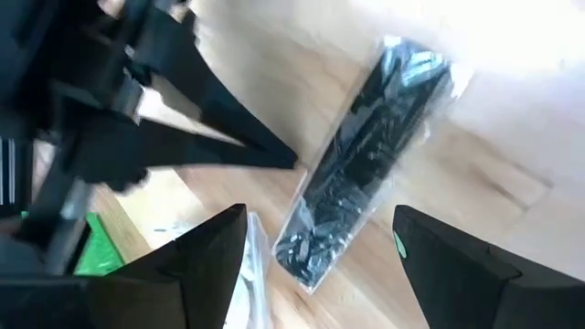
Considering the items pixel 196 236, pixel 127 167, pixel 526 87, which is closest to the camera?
pixel 196 236

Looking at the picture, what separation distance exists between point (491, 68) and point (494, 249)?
0.065 m

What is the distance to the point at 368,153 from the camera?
13.3 cm

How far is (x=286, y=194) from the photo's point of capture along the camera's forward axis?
0.164 m

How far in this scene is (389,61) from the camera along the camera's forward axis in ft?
0.399

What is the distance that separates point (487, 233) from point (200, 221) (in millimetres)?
176

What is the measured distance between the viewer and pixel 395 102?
12.3 centimetres

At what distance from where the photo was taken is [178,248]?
70 millimetres

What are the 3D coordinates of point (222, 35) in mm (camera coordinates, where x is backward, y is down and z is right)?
(-175, -77, -41)

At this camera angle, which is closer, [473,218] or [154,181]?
[473,218]

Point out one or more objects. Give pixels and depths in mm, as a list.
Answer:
- comb (366, 156): 134 mm

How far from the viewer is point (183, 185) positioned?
0.727 feet

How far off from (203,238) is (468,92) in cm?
10.3

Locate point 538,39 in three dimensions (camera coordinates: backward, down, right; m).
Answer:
(-0.094, -0.040, 0.079)

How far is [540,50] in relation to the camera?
9.4 centimetres

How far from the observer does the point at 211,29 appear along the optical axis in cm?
17.9

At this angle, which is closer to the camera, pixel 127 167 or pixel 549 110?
pixel 549 110

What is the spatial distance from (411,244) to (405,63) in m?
0.071
